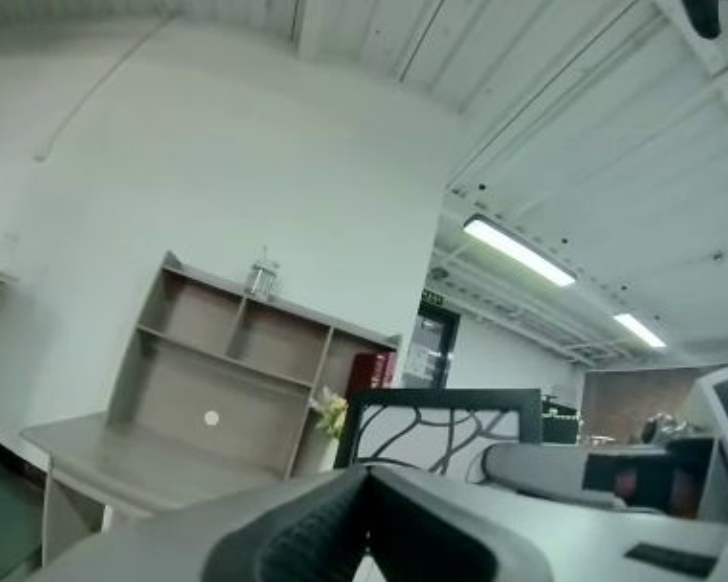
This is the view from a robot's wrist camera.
From the look of it, pixel (181, 121) is 115 centimeters from the camera.
From the look of it, pixel (470, 186) is 226 centimeters from the camera.
From the look of it, pixel (621, 424) is 345 centimeters from the camera.
From the look of it, pixel (345, 226) is 123 centimeters from the camera.
From the look of it, pixel (539, 364) is 429 centimeters from the camera.
